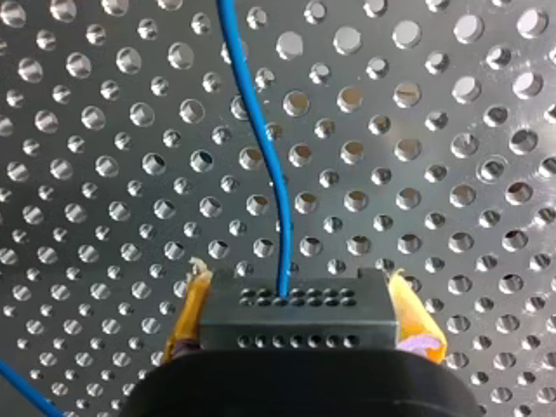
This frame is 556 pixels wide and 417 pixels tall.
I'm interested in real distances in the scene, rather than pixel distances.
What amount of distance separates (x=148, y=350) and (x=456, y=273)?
149mm

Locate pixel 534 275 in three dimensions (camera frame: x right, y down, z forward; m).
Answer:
(0.104, 0.027, 0.209)

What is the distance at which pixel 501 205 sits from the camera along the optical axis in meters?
0.199

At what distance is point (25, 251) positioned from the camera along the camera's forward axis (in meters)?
0.240

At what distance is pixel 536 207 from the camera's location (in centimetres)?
19.8

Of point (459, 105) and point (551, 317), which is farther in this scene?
point (551, 317)

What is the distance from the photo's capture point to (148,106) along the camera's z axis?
20.6cm

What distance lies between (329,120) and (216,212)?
0.062 metres

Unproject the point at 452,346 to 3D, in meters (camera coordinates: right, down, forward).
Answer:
(0.077, 0.061, 0.229)

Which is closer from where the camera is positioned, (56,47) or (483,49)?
(483,49)

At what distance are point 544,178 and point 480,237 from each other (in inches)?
1.26

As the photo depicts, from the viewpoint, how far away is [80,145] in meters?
0.217

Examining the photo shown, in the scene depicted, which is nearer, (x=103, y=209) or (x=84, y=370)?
(x=103, y=209)

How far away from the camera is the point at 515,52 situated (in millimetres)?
176

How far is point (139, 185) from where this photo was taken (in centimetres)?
22.0

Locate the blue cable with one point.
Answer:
(266, 148)

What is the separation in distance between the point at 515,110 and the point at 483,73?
0.058ft

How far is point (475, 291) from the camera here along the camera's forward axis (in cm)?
21.6
